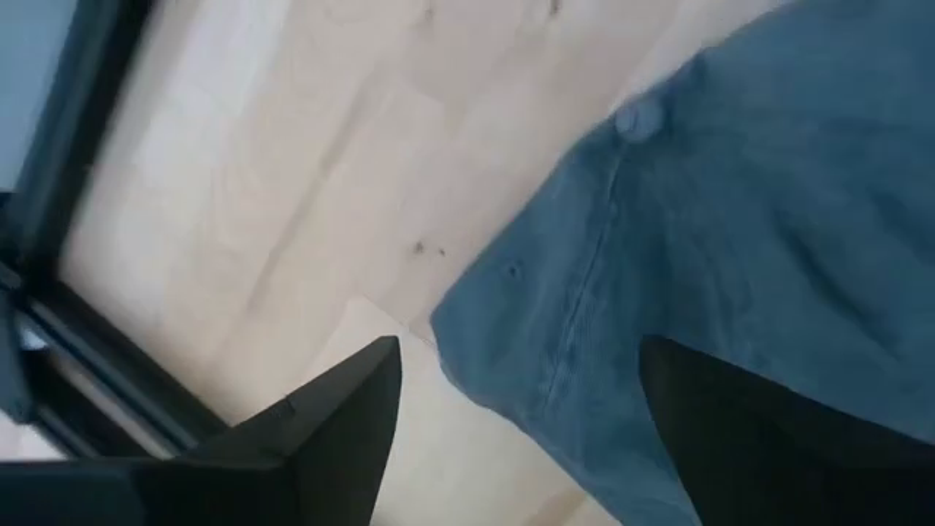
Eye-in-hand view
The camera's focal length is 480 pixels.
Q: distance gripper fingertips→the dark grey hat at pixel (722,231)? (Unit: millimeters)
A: 80 millimeters
